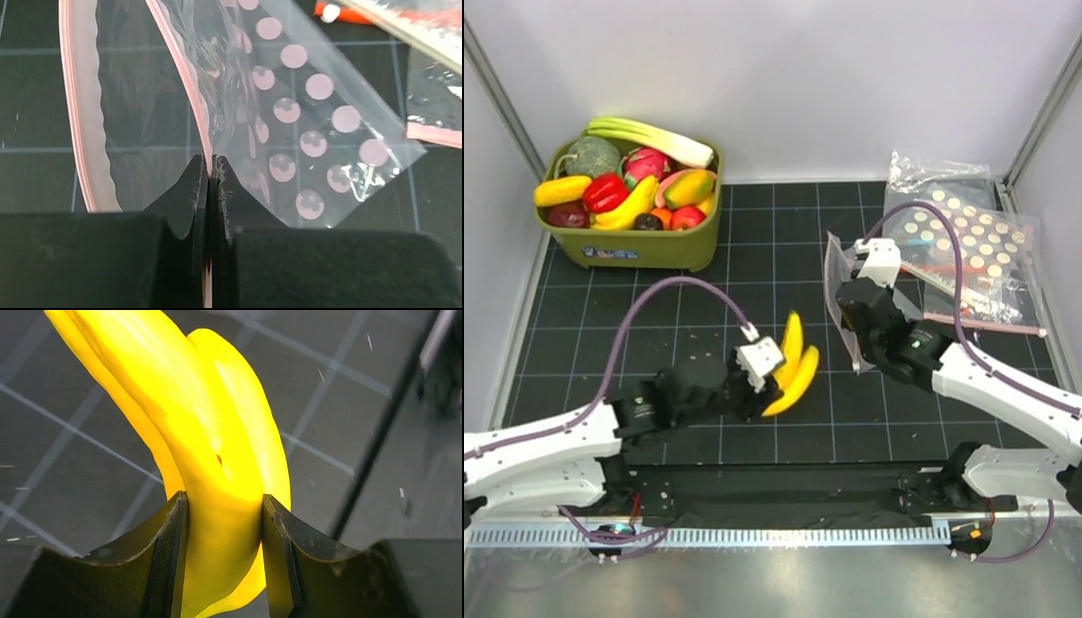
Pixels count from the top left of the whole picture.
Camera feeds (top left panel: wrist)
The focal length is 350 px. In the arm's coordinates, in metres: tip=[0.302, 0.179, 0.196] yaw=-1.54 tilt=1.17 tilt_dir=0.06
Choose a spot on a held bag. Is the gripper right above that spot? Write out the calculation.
Held bag: pixel (293, 89)
Spot straight below the gripper: (229, 201)
Offset right in the picture: about 0.065 m
Offset up in the picture: about 0.108 m
Picture right, in the arm's axes = (cos(yaw), sin(yaw)) = (cos(-1.54), sin(-1.54)) = (0.031, -1.000)
Picture up, in the arm's axes = (-sin(yaw), cos(yaw)) = (1.000, 0.031)
Move = offset right * picture right + offset up * picture up = 0.065 * (0.031, -1.000) + 0.108 * (1.000, 0.031) = (0.110, -0.062) m
Target = tip + move = (0.302, 0.179) + (0.110, -0.062) = (0.412, 0.117) m
Length of the move = sqrt(0.110^2 + (-0.062)^2) = 0.126 m
Lined up (within 0.02 m)? 0.126 >= 0.02, so no
